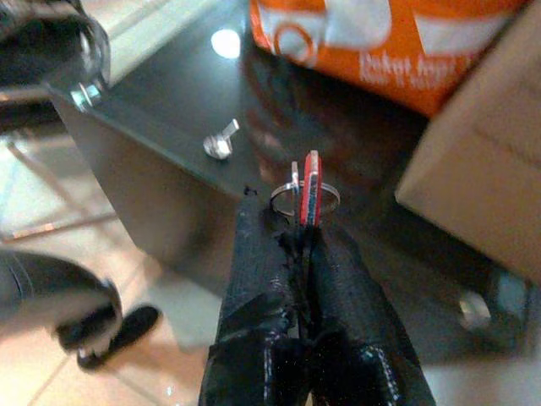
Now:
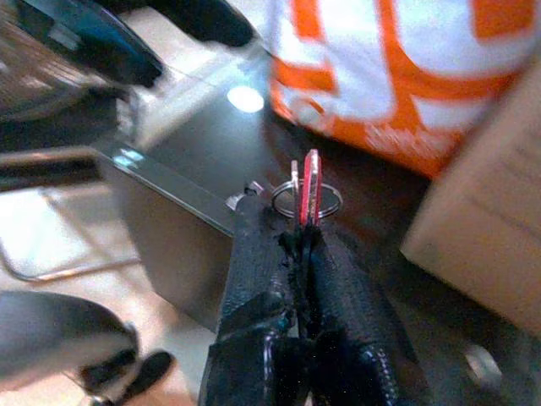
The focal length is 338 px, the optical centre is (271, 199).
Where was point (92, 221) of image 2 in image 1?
[64, 173]
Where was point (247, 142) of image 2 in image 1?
[225, 76]
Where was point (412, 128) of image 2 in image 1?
[411, 55]
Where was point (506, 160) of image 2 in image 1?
[528, 80]
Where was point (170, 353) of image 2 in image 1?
[156, 307]
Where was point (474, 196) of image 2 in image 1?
[483, 128]
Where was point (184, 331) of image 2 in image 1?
[170, 285]
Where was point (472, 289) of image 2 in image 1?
[469, 233]
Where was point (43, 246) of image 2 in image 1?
[13, 203]
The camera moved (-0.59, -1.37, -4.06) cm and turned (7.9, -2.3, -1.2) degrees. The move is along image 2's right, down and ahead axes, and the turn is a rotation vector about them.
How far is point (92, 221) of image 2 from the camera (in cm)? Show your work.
Match in image 1: (64, 173)
Lens distortion: small
Without the rotation = (64, 173) rotated by (-7.9, 2.3, 1.2) degrees = (83, 216)
Shift in x = 83 - 92 = -9 px, too small to triangulate
Depth ≈ 103.4 cm
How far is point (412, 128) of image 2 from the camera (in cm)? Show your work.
Match in image 1: (411, 55)
Lens distortion: small
Without the rotation = (411, 55) rotated by (-7.9, 2.3, 1.2) degrees = (423, 108)
Shift in y = 108 - 128 = -20 px
Pixels from centre = 108 - 199 = -91 px
Depth = (focal length * move down - pixels from centre * move ahead) / shift = (338 * (-1.37) - (-91) * (-4.06)) / (-20) = (-463.06 - 369.46) / (-20) = -832.52 / (-20) = 41.6 cm
